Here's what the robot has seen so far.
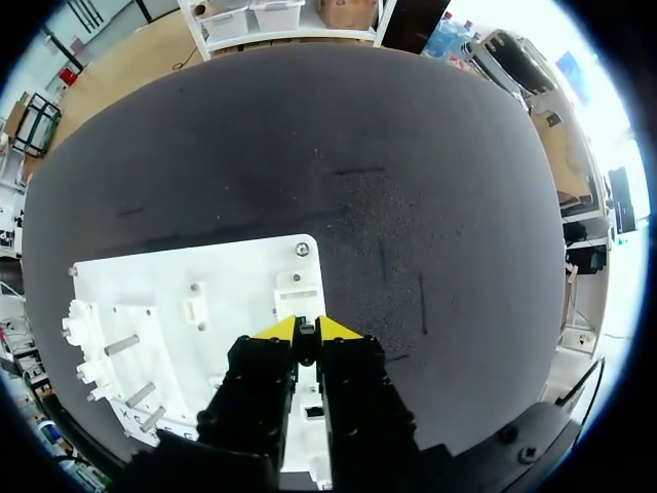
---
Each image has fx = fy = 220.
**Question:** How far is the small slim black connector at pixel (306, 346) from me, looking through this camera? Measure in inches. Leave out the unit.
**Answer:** 3.9

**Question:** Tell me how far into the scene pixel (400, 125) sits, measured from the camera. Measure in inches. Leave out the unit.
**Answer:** 6.9

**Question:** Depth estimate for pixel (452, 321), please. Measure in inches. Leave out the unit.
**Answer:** 6.5

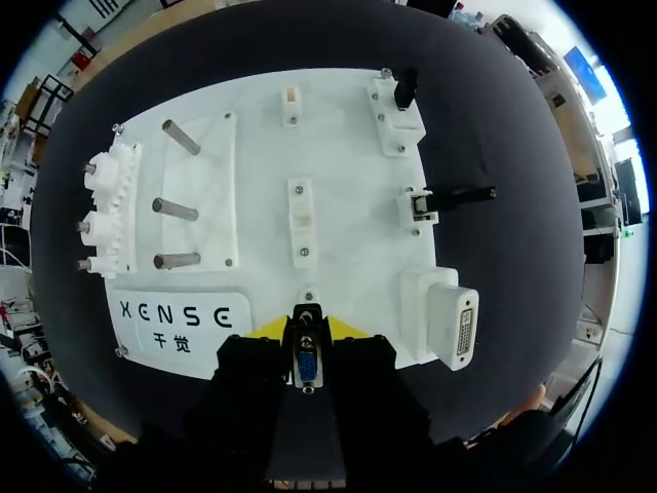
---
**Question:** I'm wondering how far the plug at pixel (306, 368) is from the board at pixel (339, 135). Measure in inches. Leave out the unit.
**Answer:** 5.9

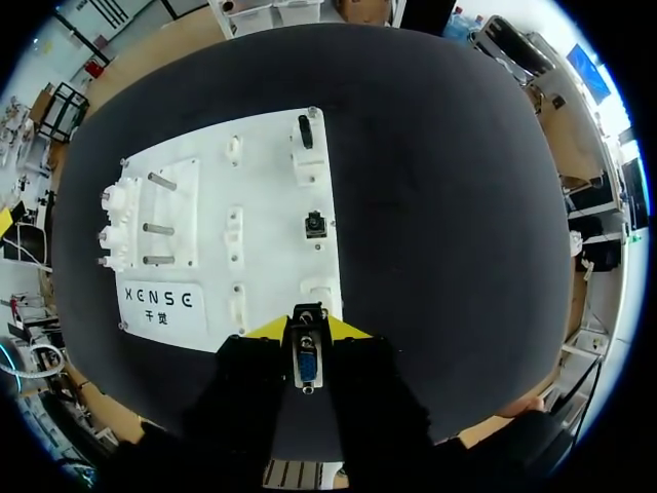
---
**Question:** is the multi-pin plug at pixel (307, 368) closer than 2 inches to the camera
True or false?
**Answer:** False.

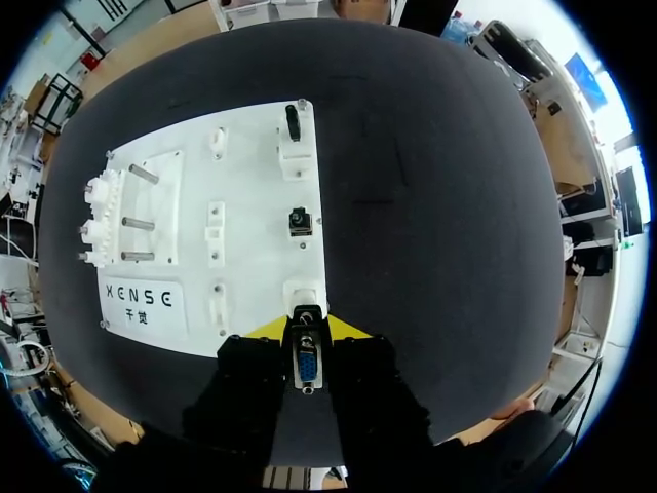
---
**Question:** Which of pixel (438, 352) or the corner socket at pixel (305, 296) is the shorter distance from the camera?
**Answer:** corner socket at pixel (305, 296)

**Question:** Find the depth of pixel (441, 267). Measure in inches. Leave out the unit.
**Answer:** 7.5

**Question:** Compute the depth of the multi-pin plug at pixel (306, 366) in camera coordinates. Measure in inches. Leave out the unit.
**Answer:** 3.8

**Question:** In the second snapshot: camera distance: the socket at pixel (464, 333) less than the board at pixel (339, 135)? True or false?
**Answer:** True.

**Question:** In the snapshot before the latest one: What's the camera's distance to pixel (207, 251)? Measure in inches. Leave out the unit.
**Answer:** 7.8

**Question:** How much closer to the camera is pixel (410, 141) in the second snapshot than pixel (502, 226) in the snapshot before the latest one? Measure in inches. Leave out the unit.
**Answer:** 2.3

